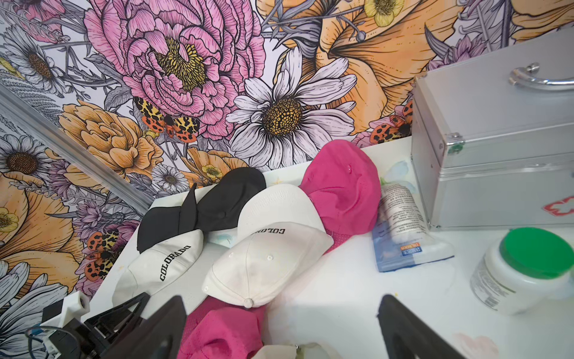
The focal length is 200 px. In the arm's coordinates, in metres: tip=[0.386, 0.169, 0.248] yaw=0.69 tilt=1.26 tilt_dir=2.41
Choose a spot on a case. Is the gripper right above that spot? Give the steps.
Case: pixel (497, 140)
Spot straight below the gripper: below the picture
Gap right in the picture ≈ 0.187 m
Gap up in the picture ≈ 0.139 m
Picture right, in the arm's axes = (cos(yaw), sin(yaw)) = (cos(0.69), sin(0.69)) = (0.771, 0.637)
Picture up, in the arm's axes = (-sin(yaw), cos(yaw)) = (-0.637, 0.771)
Move = gap right × picture right + gap up × picture up = 0.187 × (0.771, 0.637) + 0.139 × (-0.637, 0.771) = (0.056, 0.226) m
New position = tip + move = (0.386, 0.169) + (0.056, 0.226) = (0.442, 0.395) m
Distance to move = √(0.056² + 0.226²) = 0.233 m
Lined up (within 0.02 m)? 0.233 ≥ 0.02, so no
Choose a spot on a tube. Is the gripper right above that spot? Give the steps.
Tube: pixel (404, 223)
Spot straight below the gripper: below the picture
Gap right in the picture ≈ 0.105 m
Gap up in the picture ≈ 0.143 m
Picture right, in the arm's axes = (cos(yaw), sin(yaw)) = (cos(0.69), sin(0.69)) = (0.771, 0.637)
Picture up, in the arm's axes = (-sin(yaw), cos(yaw)) = (-0.637, 0.771)
Move = gap right × picture right + gap up × picture up = 0.105 × (0.771, 0.637) + 0.143 × (-0.637, 0.771) = (-0.010, 0.177) m
New position = tip + move = (0.386, 0.169) + (-0.010, 0.177) = (0.376, 0.346) m
Distance to move = √((-0.010)² + 0.177²) = 0.177 m
Lined up (within 0.02 m)? 0.177 ≥ 0.02, so no
